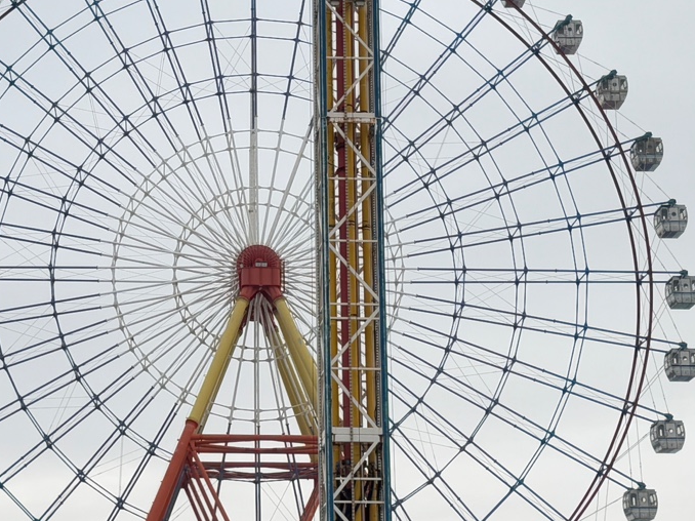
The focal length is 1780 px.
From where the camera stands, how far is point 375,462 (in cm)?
4075

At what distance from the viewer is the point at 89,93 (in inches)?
1971

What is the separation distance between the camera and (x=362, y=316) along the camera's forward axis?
41.8m

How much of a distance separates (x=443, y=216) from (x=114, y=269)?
954 centimetres

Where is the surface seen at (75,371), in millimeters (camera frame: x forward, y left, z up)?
(48656, 7501, -3070)

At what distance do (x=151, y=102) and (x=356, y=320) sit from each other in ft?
37.7

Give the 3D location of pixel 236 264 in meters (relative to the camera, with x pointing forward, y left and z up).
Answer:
(49.75, 3.12, -0.10)

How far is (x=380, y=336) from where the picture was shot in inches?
1627

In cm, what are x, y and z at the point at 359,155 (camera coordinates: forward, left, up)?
(4291, -28, 253)

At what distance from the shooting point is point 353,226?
139 feet

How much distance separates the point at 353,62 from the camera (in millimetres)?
44114

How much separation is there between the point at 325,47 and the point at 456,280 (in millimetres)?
10013

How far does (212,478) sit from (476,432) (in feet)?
24.9

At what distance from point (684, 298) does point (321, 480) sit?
595 inches

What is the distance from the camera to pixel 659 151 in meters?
53.0

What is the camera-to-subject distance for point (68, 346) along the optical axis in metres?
48.9

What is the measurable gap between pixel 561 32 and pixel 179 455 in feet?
56.5

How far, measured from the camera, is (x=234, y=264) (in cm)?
4974
